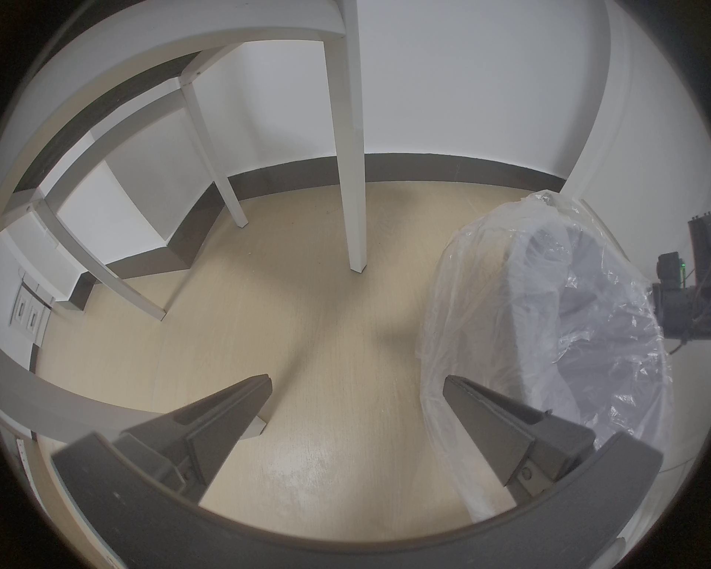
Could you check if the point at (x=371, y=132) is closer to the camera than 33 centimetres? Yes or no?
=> No.
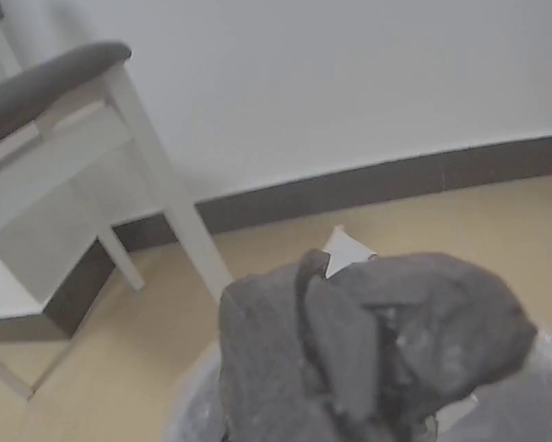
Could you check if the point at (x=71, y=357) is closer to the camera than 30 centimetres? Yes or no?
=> No.
